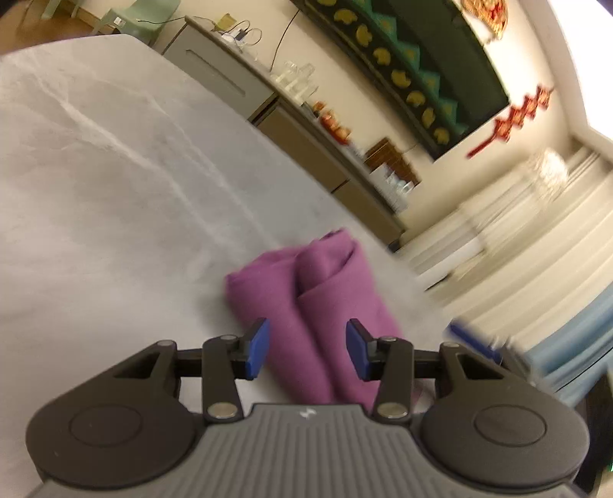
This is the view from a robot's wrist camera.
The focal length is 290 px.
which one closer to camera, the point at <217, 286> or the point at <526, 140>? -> The point at <217, 286>.
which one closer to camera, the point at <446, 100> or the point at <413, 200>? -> The point at <446, 100>.
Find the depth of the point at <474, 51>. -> Around 1.20 m.
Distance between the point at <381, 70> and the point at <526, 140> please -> Around 1.41 m.
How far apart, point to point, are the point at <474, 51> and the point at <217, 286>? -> Around 1.99 m.
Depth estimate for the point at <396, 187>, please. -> Around 1.60 m.
